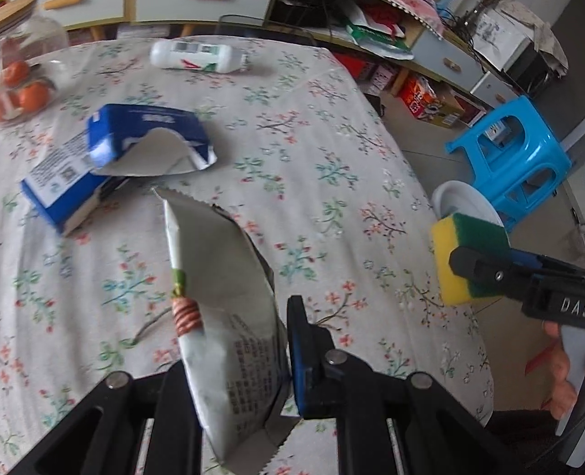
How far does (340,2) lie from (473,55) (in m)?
0.618

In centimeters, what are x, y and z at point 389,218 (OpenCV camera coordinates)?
(10.1, -2.0, 27.9)

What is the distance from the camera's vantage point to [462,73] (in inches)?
36.10

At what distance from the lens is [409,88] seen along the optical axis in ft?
3.413

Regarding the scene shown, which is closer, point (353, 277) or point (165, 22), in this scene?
point (353, 277)

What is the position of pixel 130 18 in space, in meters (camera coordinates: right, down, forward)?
(-0.420, -0.596, 0.485)

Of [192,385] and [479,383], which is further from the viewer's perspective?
[479,383]

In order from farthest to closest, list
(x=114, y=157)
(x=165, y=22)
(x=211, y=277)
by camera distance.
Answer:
1. (x=165, y=22)
2. (x=114, y=157)
3. (x=211, y=277)

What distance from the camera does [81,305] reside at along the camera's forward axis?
14.9 centimetres

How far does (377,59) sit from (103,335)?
125.3cm

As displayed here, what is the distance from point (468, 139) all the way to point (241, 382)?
1232 mm

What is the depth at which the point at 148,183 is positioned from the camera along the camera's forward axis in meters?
0.208

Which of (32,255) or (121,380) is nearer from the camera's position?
(121,380)

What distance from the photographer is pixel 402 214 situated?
0.289 metres

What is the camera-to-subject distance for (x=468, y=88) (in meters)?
1.013

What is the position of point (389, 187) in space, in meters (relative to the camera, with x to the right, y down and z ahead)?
(0.109, -0.055, 0.299)

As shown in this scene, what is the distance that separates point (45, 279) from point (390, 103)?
1.242m

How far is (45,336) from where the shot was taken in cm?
12.7

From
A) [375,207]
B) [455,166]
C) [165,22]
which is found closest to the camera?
[375,207]

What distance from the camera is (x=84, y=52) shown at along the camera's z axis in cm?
23.5

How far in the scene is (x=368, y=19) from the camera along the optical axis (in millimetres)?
744

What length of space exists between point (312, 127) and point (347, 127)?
5.0 cm

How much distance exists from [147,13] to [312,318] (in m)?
0.815
